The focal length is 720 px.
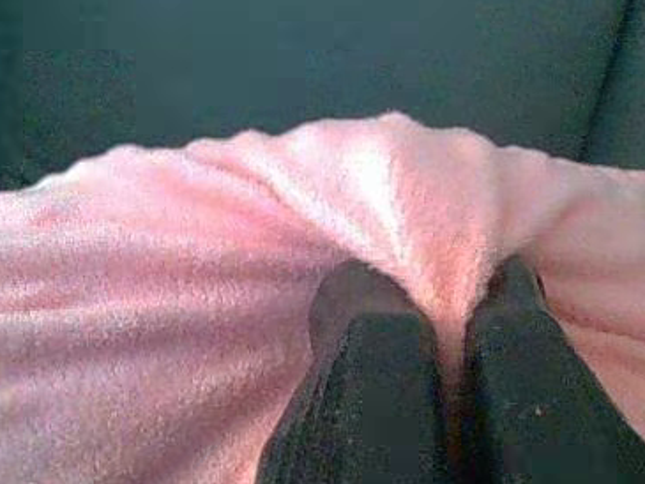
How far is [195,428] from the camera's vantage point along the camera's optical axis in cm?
9.5

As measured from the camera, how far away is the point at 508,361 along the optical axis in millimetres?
69

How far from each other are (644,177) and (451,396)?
11.2 centimetres

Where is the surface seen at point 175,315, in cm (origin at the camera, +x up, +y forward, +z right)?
(-1.1, 10.7, -2.2)

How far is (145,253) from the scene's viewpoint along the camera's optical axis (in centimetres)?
11.3

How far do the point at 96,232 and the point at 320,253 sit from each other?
38 mm

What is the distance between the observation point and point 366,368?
2.71 inches

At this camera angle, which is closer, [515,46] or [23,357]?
[23,357]

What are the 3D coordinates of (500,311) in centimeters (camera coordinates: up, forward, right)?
(-0.8, 7.7, 2.0)

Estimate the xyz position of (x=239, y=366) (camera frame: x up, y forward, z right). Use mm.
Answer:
(-18, 102, -12)

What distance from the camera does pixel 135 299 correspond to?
0.355 ft

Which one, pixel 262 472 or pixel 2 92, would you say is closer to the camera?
pixel 262 472

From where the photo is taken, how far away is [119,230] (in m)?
0.12

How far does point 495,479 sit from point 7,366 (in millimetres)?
70

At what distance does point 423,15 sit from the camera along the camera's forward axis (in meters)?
0.50

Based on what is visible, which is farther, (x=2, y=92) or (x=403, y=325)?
(x=2, y=92)

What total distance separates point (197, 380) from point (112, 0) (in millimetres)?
510

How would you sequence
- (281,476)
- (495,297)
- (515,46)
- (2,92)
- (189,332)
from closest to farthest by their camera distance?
(281,476) → (495,297) → (189,332) → (515,46) → (2,92)

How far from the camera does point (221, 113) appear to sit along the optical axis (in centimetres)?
53.1

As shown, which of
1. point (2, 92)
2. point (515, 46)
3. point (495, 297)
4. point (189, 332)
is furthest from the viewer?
point (2, 92)

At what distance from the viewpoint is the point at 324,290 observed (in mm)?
97

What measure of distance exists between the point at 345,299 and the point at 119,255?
43mm
